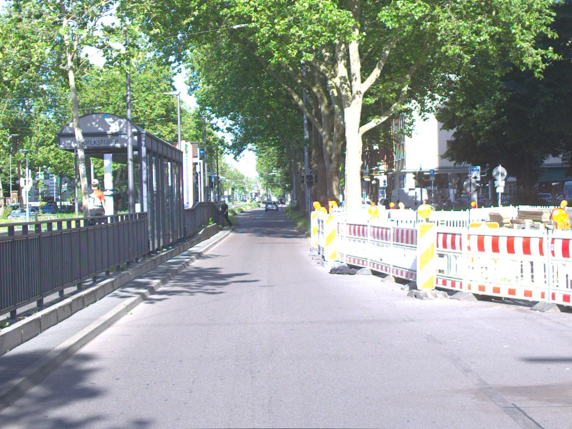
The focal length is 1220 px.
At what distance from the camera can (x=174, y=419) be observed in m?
8.47

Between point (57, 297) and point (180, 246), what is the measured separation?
15329 mm

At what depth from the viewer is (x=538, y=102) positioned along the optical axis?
207ft

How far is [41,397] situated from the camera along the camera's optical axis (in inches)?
372

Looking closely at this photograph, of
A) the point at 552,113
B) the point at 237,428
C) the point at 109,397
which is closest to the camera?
the point at 237,428

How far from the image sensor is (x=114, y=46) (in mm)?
22451

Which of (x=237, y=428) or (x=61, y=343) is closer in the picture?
(x=237, y=428)

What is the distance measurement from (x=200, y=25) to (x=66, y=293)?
1547 inches

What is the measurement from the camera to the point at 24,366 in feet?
34.1

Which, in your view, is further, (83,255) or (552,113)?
(552,113)

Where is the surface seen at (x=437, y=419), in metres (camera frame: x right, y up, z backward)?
(1.06, -1.44, -8.63)

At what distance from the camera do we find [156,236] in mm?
25194

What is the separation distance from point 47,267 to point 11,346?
8.79ft

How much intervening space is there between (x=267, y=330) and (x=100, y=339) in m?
2.09

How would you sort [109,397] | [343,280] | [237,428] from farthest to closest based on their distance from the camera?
[343,280], [109,397], [237,428]

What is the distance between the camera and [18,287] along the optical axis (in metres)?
12.1

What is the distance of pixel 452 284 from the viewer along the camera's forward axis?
19578 millimetres

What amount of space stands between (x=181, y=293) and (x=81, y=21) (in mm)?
4852

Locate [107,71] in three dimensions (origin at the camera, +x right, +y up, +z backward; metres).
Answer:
(-3.09, 2.45, -21.11)

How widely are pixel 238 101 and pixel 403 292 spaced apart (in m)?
59.8

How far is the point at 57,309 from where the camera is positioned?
13526mm

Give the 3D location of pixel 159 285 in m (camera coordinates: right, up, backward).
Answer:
(-2.08, -1.15, -20.06)

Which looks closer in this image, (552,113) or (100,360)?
(100,360)
